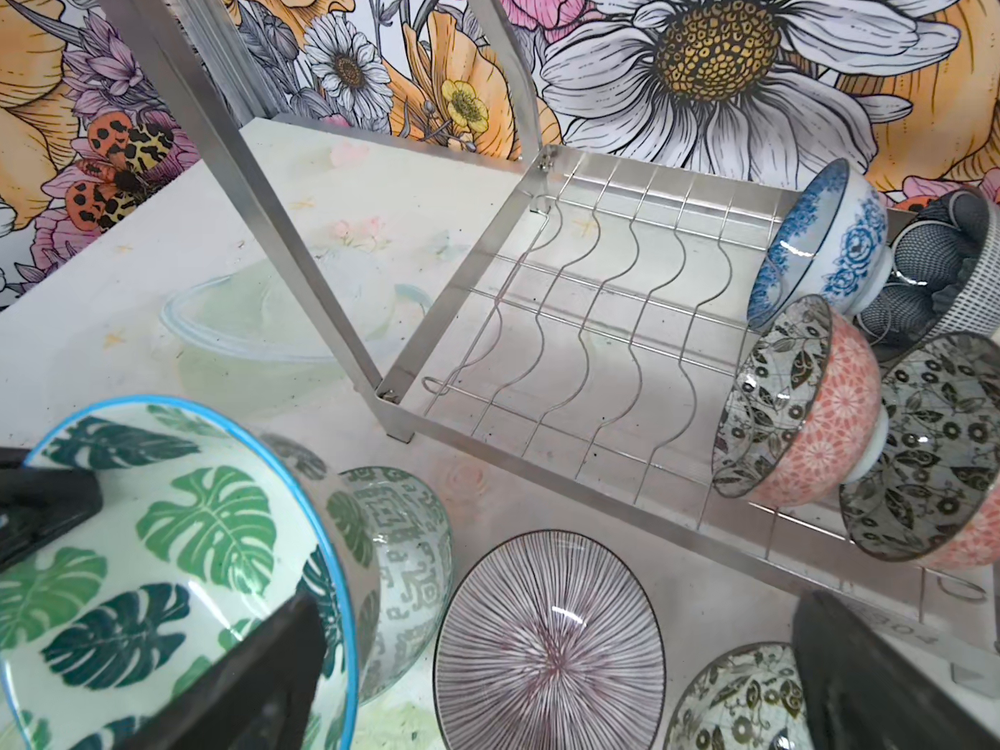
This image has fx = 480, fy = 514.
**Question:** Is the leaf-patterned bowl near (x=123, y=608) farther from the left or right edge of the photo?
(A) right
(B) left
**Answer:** (A) right

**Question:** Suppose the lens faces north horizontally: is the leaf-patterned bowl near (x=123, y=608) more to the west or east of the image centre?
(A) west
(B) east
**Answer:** (A) west

